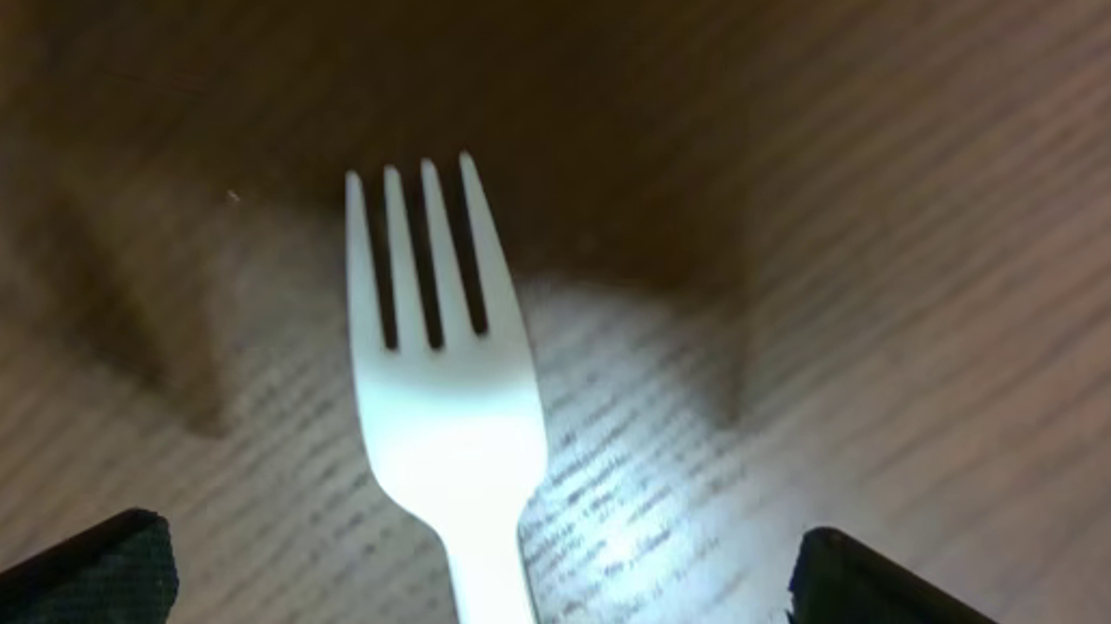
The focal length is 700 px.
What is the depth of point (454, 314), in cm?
9.6
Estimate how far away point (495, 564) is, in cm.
11.6
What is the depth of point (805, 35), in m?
0.089
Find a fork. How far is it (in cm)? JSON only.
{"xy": [451, 419], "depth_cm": 9.6}
